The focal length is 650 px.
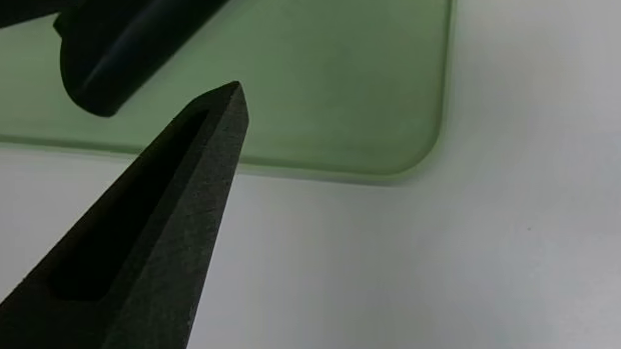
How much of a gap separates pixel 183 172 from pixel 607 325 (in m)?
0.29

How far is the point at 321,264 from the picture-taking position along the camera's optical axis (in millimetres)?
369

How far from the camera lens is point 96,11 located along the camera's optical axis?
14.92 inches

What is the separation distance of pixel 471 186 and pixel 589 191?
2.47 inches

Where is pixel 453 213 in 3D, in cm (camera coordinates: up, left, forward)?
(-2.1, -7.8, 34.7)

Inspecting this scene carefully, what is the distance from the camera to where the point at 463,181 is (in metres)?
0.35

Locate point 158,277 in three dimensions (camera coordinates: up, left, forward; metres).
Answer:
(-0.013, 0.019, 0.089)

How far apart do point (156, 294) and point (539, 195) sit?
281mm

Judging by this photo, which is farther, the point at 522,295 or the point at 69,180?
the point at 69,180

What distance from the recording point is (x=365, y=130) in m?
0.36

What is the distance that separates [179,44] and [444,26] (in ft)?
0.50

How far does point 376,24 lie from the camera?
36.6cm

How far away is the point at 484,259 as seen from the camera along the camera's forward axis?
0.34 meters

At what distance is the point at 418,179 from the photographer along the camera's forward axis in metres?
0.35

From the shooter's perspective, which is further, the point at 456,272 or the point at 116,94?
the point at 116,94

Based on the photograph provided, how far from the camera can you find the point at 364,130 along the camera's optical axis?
0.36 meters

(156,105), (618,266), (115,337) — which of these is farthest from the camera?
(156,105)

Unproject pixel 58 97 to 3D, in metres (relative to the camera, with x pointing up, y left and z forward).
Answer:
(0.048, 0.150, 0.429)

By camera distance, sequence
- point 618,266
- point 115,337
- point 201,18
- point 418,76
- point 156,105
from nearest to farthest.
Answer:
point 115,337 → point 618,266 → point 418,76 → point 201,18 → point 156,105

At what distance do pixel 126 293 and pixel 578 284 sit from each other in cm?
29.3

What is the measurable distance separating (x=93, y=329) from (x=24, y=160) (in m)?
0.39

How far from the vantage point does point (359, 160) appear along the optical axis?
364 millimetres

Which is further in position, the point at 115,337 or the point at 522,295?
the point at 522,295
